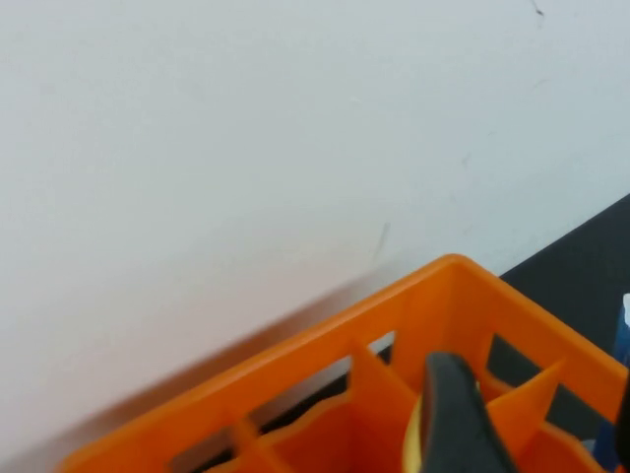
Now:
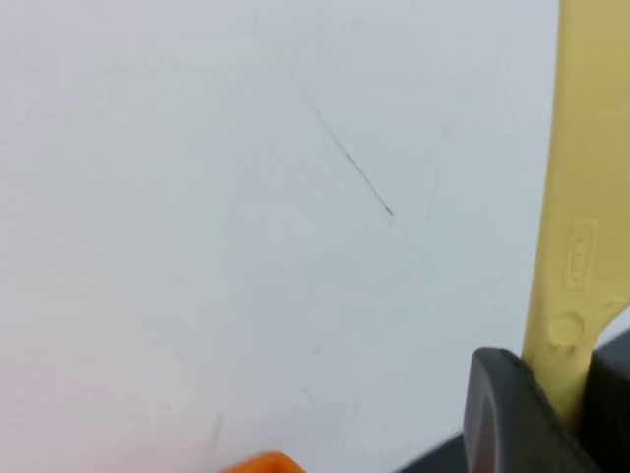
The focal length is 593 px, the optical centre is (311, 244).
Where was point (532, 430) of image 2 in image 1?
on the gripper
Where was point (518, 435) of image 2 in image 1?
on the gripper
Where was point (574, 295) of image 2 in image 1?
out of view
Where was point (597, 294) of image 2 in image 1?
out of view
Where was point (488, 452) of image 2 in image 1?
on the gripper
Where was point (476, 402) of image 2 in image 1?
on the gripper
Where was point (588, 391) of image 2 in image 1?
on the gripper
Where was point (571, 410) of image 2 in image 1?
on the gripper
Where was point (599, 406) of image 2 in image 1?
on the gripper
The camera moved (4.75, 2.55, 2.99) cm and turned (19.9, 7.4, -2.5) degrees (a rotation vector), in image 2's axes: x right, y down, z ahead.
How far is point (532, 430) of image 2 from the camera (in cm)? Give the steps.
In image 1: it moves with the camera, so can't triangulate
Estimated depth ≈ 8.2 cm
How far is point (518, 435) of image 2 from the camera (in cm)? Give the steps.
In image 1: it moves with the camera, so can't triangulate
Estimated depth ≈ 8.1 cm
